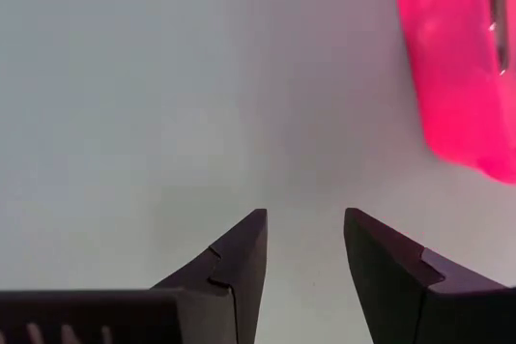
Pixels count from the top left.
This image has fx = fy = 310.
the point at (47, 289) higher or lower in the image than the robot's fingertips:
lower
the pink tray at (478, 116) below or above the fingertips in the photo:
above
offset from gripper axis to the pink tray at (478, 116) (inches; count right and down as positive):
[2.8, -1.3]
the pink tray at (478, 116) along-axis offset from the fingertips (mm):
35
